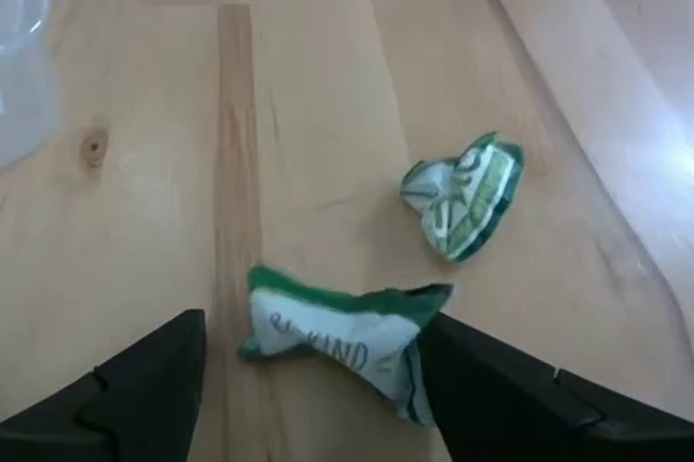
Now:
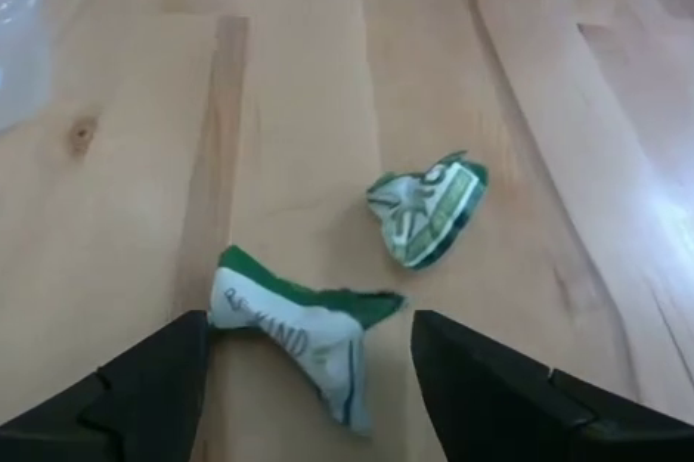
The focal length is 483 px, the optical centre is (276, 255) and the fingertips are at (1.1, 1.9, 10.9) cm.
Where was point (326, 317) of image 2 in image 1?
[380, 324]
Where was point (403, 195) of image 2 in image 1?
[440, 185]
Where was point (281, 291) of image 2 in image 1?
[324, 302]
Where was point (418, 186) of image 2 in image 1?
[453, 174]
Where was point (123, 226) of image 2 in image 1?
[150, 243]
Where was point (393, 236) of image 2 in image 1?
[434, 229]
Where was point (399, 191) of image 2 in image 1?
[435, 180]
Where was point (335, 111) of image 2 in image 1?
[354, 99]
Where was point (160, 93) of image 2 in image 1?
[169, 95]
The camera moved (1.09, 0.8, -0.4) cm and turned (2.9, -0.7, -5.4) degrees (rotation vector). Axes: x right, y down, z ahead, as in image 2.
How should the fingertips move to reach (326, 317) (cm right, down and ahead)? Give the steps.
In image 1: (380, 324)
Lens distortion: small
Corrected for the turn = (380, 324) rotated by (-2.9, 0.7, 5.4) degrees = (379, 359)
Disparity in x = 379 - 326 = 53 px
Pixels from centre = 379 - 276 = 103 px
Depth = (focal length × move right - pixels from centre × move ahead) / disparity = (483 × 1.09 - 103 × (-0.4)) / 53 = (526.47 - (-41.2)) / 53 = 567.67 / 53 = 10.7 cm
Right of the camera = (x - centre x) × depth / focal length = (326 - 276) × 10.7 / 483 = 1.1 cm
Down from the camera = (y - centre y) × depth / focal length = (317 - 255) × 10.7 / 483 = 1.4 cm
From the fingertips = (right, down, depth) - fingertips = (1.1, 1.4, 10.7) - (1.1, 1.9, 10.9) = (0.0, -0.5, -0.2) cm
Between the fingers? yes
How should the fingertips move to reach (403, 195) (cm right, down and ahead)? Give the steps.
In image 1: (440, 185)
Lens distortion: small
Corrected for the turn = (440, 185) rotated by (-2.9, 0.7, 5.4) degrees = (450, 225)
Disparity in x = 450 - 403 = 47 px
Pixels from centre = 450 - 276 = 174 px
Depth = (focal length × move right - pixels from centre × move ahead) / disparity = (483 × 1.09 - 174 × (-0.4)) / 47 = (526.47 - (-69.6)) / 47 = 596.07 / 47 = 12.7 cm
Right of the camera = (x - centre x) × depth / focal length = (403 - 276) × 12.7 / 483 = 3.3 cm
Down from the camera = (y - centre y) × depth / focal length = (195 - 255) × 12.7 / 483 = -1.6 cm
From the fingertips = (right, down, depth) - fingertips = (3.3, -1.6, 12.7) - (1.1, 1.9, 10.9) = (2.2, -3.5, 1.8) cm
Between the fingers? no
